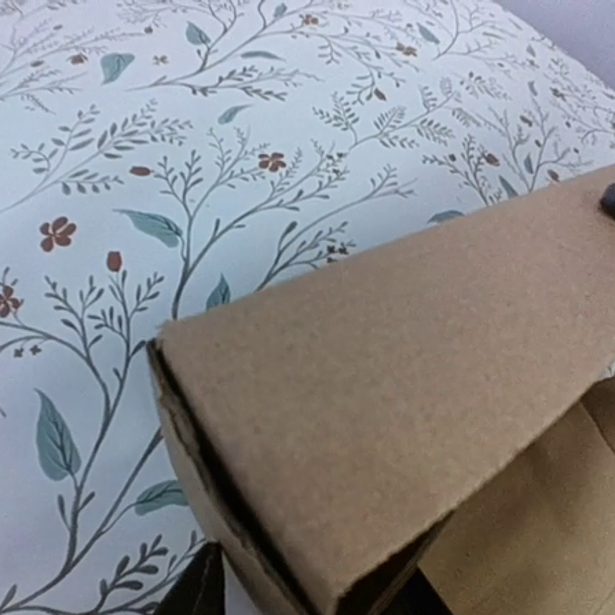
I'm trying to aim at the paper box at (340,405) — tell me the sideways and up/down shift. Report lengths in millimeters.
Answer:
right by 5 millimetres, up by 51 millimetres
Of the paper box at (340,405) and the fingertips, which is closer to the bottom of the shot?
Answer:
the fingertips
